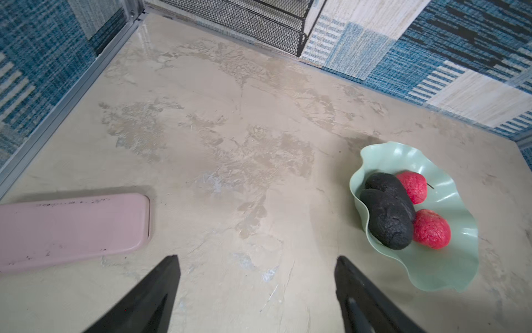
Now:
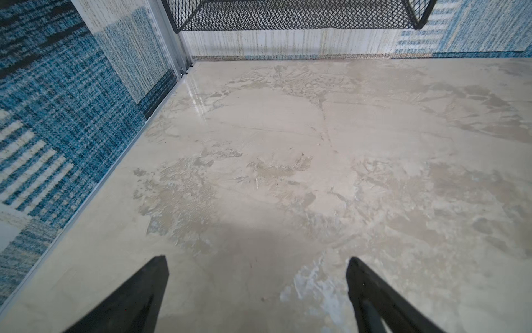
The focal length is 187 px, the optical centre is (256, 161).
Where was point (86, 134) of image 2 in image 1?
[45, 61]
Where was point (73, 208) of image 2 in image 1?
[35, 123]
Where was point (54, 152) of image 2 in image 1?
[20, 74]
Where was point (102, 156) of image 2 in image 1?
[57, 83]
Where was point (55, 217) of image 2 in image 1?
[21, 127]
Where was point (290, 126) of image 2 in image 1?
[218, 95]
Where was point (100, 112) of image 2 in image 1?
[56, 44]
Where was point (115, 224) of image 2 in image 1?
[90, 137]
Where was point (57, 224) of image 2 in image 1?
[23, 133]
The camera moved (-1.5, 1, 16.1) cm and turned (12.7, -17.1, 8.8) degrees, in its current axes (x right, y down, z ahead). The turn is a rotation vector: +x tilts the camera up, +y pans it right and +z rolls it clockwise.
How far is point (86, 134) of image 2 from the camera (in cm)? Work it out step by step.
Match in image 1: (45, 61)
Lens distortion: small, but non-square pixels can throw off triangulation
Depth by eye: about 26.9 cm
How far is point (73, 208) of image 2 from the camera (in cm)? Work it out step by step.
Match in image 1: (35, 123)
Lens distortion: small
Corrected for the turn = (35, 123) rotated by (-12.7, 17.1, -8.8) degrees = (137, 191)
Disparity in x = 137 - 73 = 64 px
Pixels from centre = 137 - 256 = -119 px
Depth = (focal length * move right - pixels from centre * move ahead) / disparity = (187 * (-1.5) - (-119) * 16.1) / 64 = (-280.5 - (-1915.9)) / 64 = 1635.4 / 64 = 25.6 cm
